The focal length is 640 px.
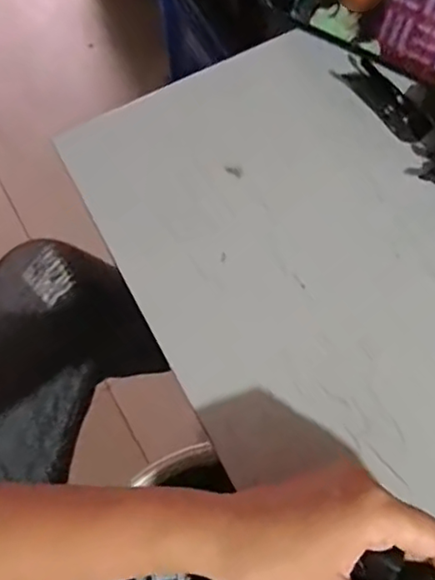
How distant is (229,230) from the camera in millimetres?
397

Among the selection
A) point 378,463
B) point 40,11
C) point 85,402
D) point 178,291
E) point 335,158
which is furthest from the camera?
point 40,11

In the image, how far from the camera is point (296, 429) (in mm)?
353

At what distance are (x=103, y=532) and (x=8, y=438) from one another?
8.27 inches

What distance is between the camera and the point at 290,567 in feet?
0.898

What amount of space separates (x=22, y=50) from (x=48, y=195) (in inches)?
9.75

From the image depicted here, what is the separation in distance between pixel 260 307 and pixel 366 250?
0.076 m

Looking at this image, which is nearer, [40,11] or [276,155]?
[276,155]

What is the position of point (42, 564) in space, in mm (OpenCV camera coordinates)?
(-81, 128, 291)

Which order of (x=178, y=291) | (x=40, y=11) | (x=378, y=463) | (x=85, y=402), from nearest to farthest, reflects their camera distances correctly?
(x=378, y=463) → (x=178, y=291) → (x=85, y=402) → (x=40, y=11)

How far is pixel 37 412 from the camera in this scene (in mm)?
488

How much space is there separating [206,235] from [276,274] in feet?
0.160

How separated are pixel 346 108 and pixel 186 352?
192 mm

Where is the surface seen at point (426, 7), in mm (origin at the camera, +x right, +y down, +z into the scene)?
(127, -171, 396)

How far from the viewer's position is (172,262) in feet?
1.254

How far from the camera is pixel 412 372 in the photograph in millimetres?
364

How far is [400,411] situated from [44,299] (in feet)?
0.938

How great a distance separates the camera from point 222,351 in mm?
370

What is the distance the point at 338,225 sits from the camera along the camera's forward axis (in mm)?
402

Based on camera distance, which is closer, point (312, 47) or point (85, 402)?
point (312, 47)

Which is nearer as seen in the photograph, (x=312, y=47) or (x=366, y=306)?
(x=366, y=306)

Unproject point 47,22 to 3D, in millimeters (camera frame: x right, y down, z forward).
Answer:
(-296, -466, 1188)

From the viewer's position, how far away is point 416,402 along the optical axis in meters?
0.357
